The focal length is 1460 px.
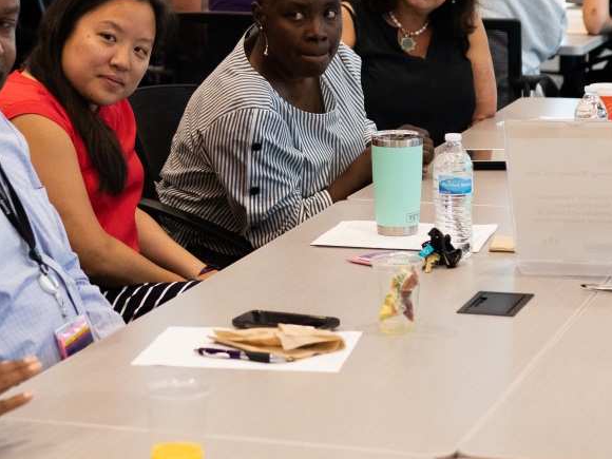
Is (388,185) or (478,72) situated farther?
(478,72)

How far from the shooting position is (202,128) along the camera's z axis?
3075 mm

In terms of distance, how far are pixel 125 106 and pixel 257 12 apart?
37 cm

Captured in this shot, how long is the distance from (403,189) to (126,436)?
100 centimetres

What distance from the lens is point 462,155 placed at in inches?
97.5

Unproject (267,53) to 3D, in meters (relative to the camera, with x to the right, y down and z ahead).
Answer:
(-0.08, -0.38, 3.16)

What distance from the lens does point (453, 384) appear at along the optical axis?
176cm

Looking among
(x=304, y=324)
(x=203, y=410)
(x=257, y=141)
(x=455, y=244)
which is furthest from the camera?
(x=257, y=141)

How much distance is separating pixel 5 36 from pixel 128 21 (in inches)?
22.1

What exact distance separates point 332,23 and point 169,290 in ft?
2.50

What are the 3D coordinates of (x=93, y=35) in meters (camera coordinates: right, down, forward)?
(-0.39, -0.36, 2.71)

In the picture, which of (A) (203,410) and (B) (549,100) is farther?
(B) (549,100)

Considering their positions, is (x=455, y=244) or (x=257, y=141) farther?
(x=257, y=141)

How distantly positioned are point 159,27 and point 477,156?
31.0 inches

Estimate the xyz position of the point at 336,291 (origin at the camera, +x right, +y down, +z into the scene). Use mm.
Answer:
(46, 93, 2197)

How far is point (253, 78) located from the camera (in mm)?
3047

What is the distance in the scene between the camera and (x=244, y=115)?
2991 millimetres

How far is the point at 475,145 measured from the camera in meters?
3.42

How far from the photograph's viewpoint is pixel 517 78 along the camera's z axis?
15.3 feet

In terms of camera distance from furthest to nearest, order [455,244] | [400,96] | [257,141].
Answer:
[400,96]
[257,141]
[455,244]

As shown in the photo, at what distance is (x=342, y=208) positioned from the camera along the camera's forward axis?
9.12ft

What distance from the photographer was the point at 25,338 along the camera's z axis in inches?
81.2

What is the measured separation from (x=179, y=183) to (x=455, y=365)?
1.46 meters
